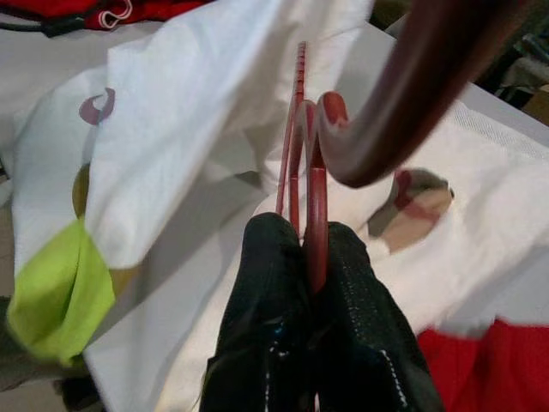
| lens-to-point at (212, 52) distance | 0.229 metres |
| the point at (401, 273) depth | 0.262 metres |
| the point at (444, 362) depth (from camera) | 0.213 metres |
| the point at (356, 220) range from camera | 0.290 metres |
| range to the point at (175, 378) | 0.202 metres |
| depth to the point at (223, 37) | 0.227 metres |
